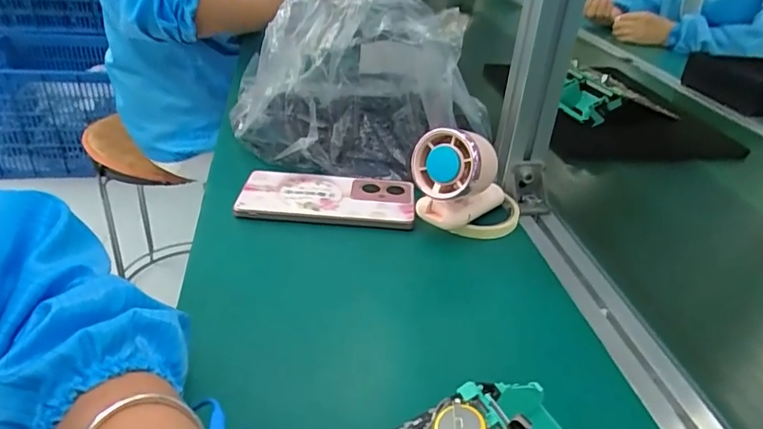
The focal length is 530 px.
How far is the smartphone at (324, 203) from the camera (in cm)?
50.8
